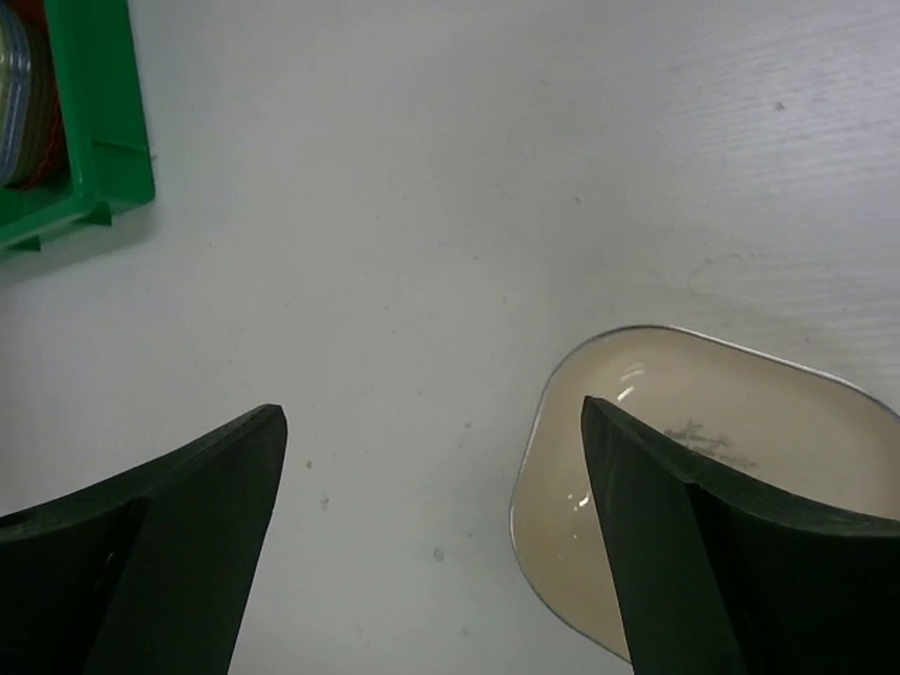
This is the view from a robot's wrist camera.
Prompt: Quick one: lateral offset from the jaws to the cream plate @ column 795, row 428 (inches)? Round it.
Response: right by 6 inches

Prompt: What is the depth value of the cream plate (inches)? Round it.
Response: 9 inches

